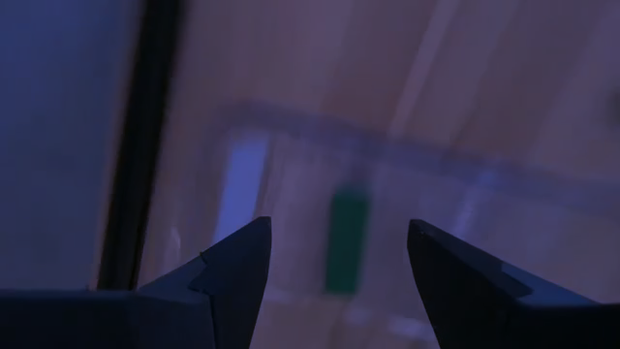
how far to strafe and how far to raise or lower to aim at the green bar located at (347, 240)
right: 15 millimeters, down: 67 millimeters

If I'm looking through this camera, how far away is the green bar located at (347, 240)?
230 millimeters

